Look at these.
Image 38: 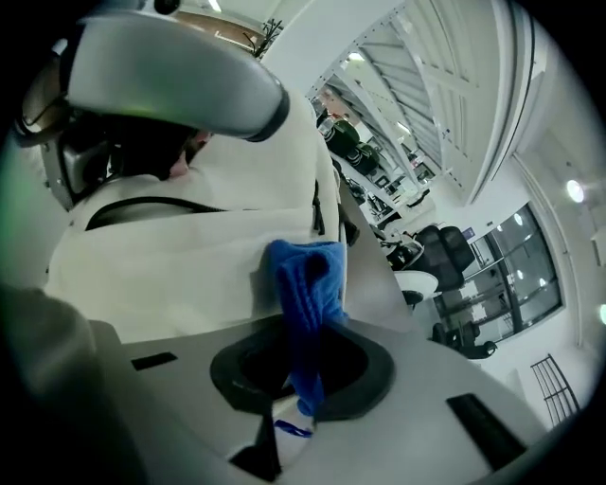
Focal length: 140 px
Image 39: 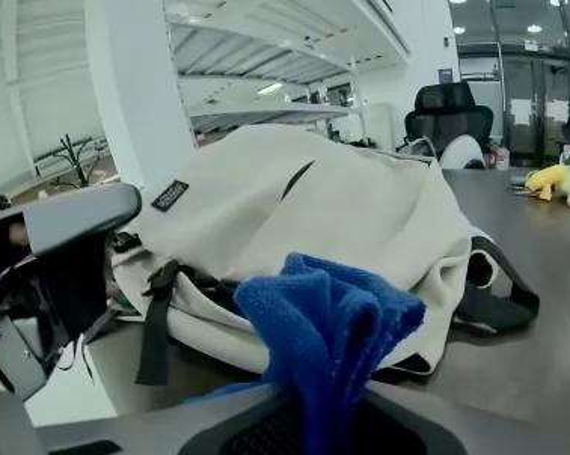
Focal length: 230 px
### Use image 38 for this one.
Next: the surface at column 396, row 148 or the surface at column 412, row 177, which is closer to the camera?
The surface at column 396, row 148 is closer.

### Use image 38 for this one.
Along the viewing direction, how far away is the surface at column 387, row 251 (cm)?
Depth: 84.5 cm.

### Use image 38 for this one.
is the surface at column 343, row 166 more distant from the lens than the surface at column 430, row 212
No

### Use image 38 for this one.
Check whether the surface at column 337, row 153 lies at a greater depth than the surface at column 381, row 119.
Yes

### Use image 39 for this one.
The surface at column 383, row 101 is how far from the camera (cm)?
Somewhere near 470.2 cm.

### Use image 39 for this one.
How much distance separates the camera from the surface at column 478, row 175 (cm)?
45.9 cm from the camera.

